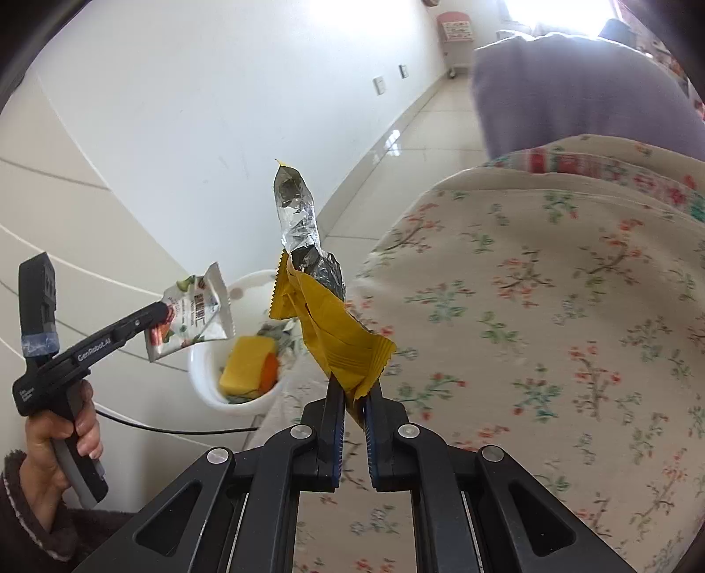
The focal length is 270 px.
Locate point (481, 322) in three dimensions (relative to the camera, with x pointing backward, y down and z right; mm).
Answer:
(-198, 10, 100)

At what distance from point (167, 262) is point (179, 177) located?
20.3cm

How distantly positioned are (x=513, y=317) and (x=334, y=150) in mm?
833

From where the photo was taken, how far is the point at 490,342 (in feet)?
0.615

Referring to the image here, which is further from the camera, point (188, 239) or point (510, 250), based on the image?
point (188, 239)

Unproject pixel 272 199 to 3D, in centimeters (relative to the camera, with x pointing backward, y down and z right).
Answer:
(-63.9, -28.4, -21.3)

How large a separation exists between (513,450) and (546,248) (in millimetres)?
162

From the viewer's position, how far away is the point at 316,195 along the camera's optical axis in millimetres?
779

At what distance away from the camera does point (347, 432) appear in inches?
7.41

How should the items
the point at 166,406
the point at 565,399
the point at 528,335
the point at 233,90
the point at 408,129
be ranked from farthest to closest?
1. the point at 408,129
2. the point at 233,90
3. the point at 166,406
4. the point at 528,335
5. the point at 565,399

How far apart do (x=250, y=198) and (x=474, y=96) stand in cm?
55.1

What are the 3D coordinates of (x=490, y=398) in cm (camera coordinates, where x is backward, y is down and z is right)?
(-16.7, 6.2, 9.6)

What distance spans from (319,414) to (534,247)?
0.219m

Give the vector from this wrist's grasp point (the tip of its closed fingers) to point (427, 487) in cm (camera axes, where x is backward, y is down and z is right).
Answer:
(7.8, 0.4, 1.6)

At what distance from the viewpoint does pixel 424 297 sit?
22.8 centimetres

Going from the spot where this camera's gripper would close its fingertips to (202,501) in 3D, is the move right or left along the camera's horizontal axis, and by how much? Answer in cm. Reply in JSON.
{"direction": "left", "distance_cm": 3.6}

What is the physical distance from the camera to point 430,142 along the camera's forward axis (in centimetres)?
103.5

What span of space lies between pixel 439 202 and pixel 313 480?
26.2 centimetres

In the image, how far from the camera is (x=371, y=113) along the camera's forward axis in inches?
36.02

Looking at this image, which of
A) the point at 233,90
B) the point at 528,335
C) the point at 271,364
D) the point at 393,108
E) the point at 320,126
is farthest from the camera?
the point at 393,108

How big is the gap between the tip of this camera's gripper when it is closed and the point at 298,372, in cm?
11.2

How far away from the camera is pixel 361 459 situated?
0.570 feet

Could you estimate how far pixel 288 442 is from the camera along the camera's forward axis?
0.071m

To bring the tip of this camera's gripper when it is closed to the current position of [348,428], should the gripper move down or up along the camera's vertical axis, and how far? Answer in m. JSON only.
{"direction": "down", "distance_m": 0.052}

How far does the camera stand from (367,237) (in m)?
0.790

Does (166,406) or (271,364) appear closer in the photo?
(271,364)

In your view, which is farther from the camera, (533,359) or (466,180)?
(466,180)
